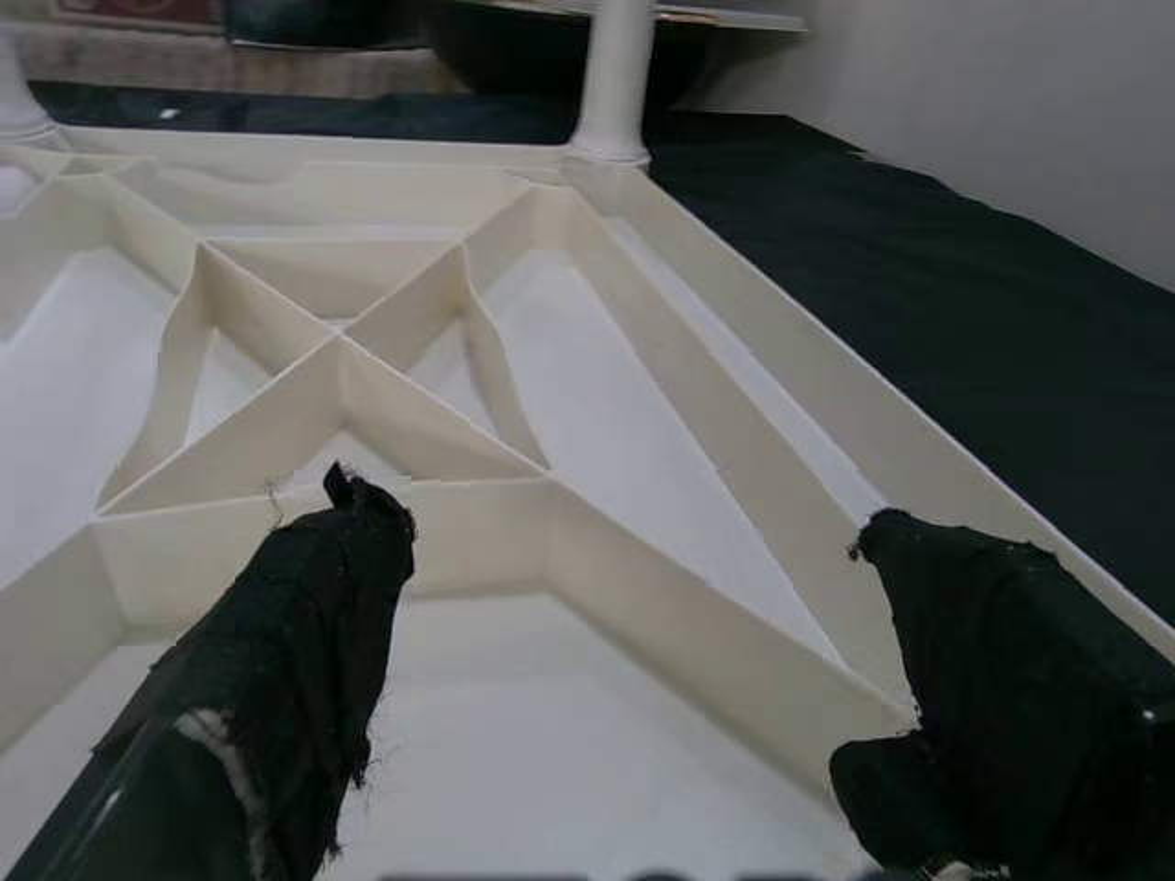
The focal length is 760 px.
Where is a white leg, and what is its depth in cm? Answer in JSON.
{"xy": [606, 138], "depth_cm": 45.5}
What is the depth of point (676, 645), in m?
0.188
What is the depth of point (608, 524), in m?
0.195
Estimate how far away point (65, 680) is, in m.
0.166
